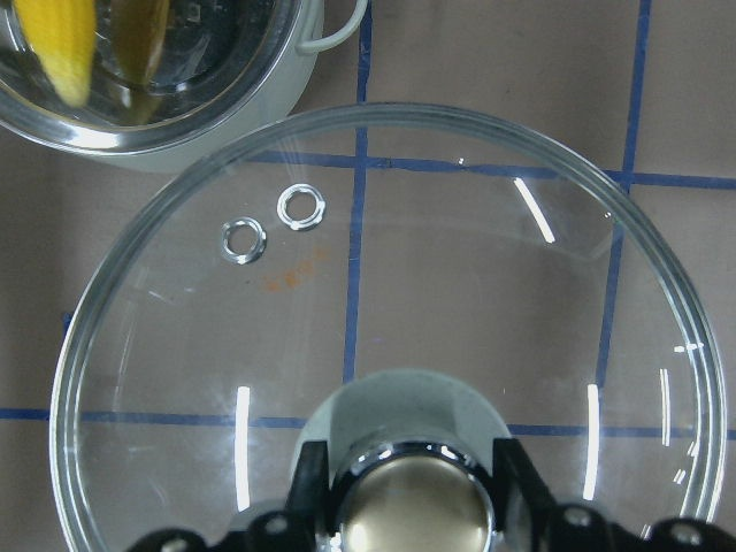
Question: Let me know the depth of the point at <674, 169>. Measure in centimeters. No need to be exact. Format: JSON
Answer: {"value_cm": 47}

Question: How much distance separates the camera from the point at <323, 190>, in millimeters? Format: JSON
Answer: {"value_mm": 453}

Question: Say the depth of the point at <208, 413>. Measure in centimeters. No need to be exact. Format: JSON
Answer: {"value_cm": 44}

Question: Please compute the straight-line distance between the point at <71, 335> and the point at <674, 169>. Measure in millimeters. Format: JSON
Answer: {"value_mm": 482}

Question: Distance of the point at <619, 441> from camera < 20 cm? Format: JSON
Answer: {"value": false}

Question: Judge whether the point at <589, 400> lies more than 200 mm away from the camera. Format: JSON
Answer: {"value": true}

